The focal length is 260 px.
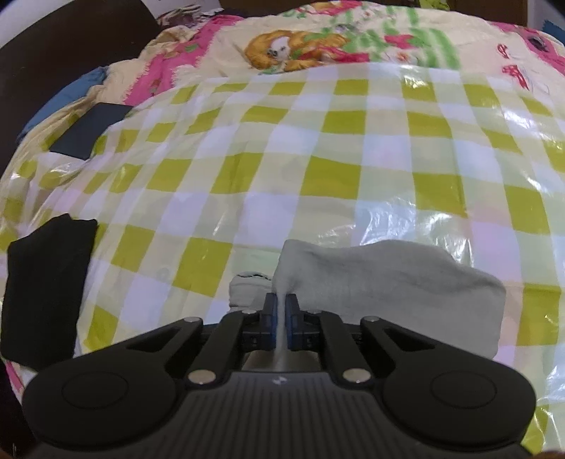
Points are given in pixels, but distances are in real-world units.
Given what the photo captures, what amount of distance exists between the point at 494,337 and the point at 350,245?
137 mm

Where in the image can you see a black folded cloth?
[46,282]

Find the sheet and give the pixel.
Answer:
(247,169)

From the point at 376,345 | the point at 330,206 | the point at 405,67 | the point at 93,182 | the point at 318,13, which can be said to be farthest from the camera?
the point at 318,13

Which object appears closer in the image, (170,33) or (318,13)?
(318,13)

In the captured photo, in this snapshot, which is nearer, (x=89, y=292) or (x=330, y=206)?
(x=330, y=206)

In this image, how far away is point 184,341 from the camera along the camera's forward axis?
7.3 cm

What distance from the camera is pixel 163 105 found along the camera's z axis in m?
0.470

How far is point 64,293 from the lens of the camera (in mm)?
258

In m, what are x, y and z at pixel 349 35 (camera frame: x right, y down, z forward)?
(0.181, -0.514, 0.506)

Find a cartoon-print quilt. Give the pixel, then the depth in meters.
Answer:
[317,42], 0.460 meters

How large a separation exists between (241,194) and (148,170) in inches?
7.36

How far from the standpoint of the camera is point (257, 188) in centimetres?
26.9

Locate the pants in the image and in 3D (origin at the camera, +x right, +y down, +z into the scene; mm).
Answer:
(384,278), at (62, 24, 144)

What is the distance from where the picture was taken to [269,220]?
24.6cm

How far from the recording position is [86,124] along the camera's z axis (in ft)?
1.741

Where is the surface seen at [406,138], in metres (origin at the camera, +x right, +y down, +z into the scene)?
(0.148, -0.115, 0.265)

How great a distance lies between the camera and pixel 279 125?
0.317 m

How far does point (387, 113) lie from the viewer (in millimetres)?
297

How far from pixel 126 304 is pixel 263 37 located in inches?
26.47

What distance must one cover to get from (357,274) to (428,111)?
11.13 inches
